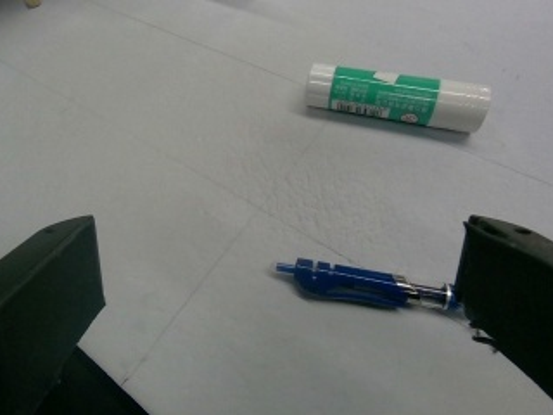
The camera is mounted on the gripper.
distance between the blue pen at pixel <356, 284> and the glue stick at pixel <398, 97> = 10.9 cm.
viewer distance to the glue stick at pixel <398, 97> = 21.6 cm.
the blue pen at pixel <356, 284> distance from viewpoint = 17.7 cm.
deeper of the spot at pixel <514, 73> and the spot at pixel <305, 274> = The spot at pixel <514, 73>.
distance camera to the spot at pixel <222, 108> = 24.6 cm.
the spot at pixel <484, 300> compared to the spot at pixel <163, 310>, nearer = The spot at pixel <484, 300>.
